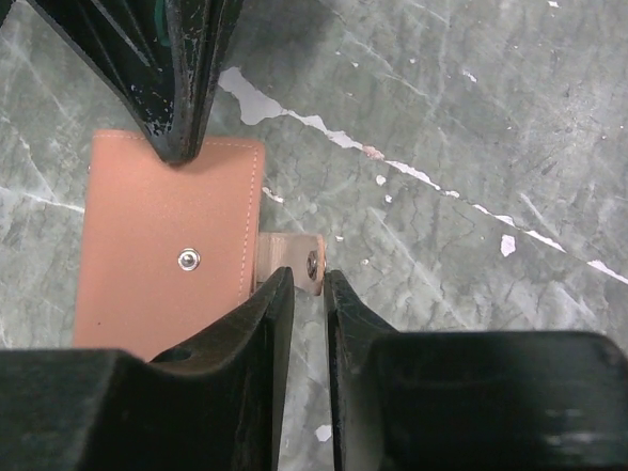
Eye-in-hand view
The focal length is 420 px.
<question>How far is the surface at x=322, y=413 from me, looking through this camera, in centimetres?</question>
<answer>The surface at x=322, y=413 lies at roughly 18.2 cm from the camera.</answer>
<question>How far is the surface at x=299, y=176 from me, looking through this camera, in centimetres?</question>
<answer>The surface at x=299, y=176 lies at roughly 18.4 cm from the camera.</answer>
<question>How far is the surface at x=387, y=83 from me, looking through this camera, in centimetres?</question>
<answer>The surface at x=387, y=83 lies at roughly 18.1 cm from the camera.</answer>
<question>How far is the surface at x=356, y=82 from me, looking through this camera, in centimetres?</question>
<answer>The surface at x=356, y=82 lies at roughly 18.2 cm from the camera.</answer>
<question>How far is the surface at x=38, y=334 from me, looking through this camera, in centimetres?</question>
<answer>The surface at x=38, y=334 lies at roughly 19.5 cm from the camera.</answer>
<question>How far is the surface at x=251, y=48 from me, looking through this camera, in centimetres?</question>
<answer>The surface at x=251, y=48 lies at roughly 18.7 cm from the camera.</answer>
